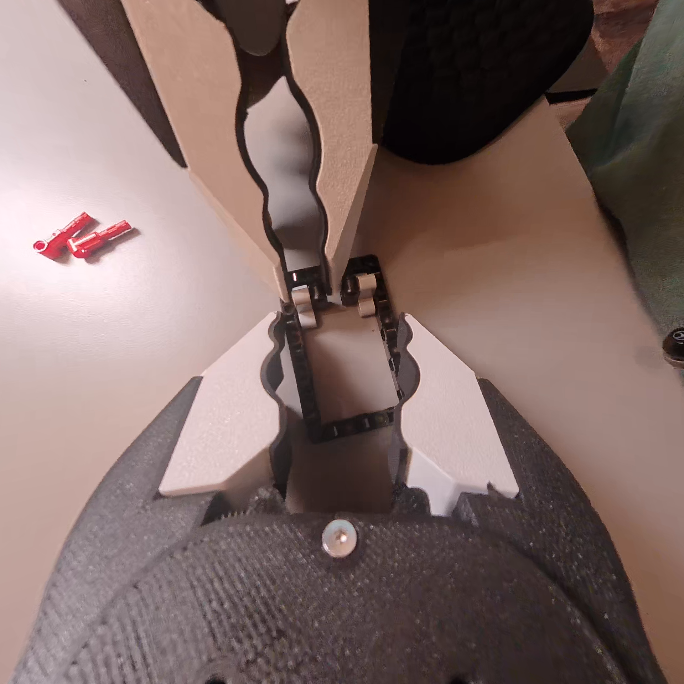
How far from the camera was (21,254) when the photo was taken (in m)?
0.155

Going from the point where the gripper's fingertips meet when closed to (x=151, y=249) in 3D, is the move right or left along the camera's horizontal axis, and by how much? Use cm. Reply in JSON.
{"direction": "left", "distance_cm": 10.6}

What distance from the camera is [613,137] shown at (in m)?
0.176

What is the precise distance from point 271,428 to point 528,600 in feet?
0.191

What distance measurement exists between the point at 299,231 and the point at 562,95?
1.084 feet

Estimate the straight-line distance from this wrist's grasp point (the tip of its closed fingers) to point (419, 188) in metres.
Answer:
0.095

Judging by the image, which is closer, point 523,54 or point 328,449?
point 328,449

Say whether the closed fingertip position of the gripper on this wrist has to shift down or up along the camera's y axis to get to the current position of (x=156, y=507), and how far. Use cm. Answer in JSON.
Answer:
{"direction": "down", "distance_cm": 4.8}

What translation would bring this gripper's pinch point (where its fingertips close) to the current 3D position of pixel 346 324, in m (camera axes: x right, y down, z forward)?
(0.003, 0.005, 0.004)

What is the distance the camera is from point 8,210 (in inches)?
6.30

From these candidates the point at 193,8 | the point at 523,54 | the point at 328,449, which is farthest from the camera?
the point at 523,54

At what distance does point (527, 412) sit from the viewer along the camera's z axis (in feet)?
0.493

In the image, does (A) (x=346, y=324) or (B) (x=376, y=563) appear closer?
(B) (x=376, y=563)

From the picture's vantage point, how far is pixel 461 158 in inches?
7.06

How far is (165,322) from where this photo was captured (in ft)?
0.498

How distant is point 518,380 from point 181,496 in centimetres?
15.9

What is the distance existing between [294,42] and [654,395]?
22.8 centimetres

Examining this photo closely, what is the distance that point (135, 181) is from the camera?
0.550 feet

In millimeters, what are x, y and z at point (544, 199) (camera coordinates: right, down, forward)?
(125, -88, 177)

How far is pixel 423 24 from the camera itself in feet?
0.573

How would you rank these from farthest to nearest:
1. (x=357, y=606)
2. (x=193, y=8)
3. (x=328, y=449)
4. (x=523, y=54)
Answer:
(x=523, y=54) > (x=328, y=449) > (x=193, y=8) > (x=357, y=606)

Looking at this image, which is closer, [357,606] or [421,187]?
[357,606]

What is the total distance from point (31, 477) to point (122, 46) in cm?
17.6

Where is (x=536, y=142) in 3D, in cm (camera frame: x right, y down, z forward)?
(12.6, -12.9, 18.5)

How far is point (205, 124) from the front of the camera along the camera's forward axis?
91 millimetres

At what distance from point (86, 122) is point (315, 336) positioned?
0.193m

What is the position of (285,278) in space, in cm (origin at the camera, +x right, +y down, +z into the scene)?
(-2.5, -2.9, 12.9)
